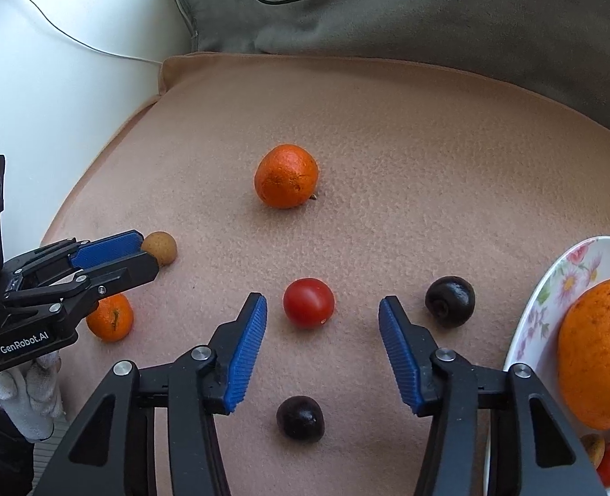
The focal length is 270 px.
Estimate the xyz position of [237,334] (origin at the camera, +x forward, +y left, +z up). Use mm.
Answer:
(89, 23, -30)

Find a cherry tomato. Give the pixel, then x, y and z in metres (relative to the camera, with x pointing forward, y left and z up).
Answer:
(308, 303), at (0.125, -0.002, -0.025)

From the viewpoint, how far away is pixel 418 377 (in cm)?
6.8

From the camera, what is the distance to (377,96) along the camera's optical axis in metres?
0.206

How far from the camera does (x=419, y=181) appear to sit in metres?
0.160

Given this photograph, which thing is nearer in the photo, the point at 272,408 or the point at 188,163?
the point at 272,408

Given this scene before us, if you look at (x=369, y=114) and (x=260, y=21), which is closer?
(x=369, y=114)

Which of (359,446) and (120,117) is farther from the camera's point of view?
(120,117)

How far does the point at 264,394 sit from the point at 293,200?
4.29 inches

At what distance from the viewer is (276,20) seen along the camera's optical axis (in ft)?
0.773

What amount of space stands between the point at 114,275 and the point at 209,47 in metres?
0.357

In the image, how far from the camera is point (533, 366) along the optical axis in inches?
3.15

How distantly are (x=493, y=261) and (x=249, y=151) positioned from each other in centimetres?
19.3

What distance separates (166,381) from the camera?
69 millimetres

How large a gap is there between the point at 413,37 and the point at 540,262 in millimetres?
201

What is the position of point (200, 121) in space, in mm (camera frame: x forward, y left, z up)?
(258, 114, 133)

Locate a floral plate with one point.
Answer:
(554,288)

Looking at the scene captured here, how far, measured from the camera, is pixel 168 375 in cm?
7.1

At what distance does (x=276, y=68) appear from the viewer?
27.0 cm
